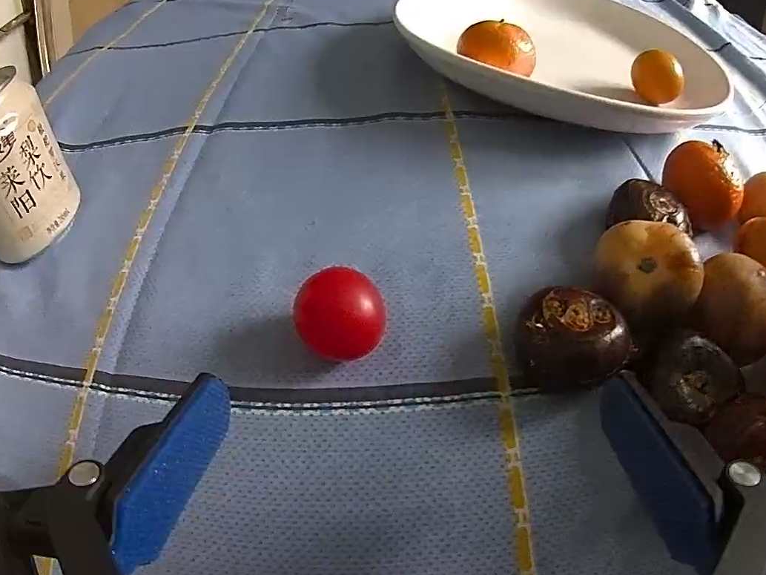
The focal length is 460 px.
Input: With the gripper opened to 62 millimetres, will the small red fruit at [339, 317] fit between the fingers?
Output: yes
Input: Calculate the distance from the white plate at [587, 38] to the small red fruit at [339, 317]. Tell me briefly.
Output: Somewhere around 344 millimetres.
Input: What's the distance from my viewpoint to the white plate? Tell me briefly.
Output: Roughly 351 millimetres from the viewpoint.
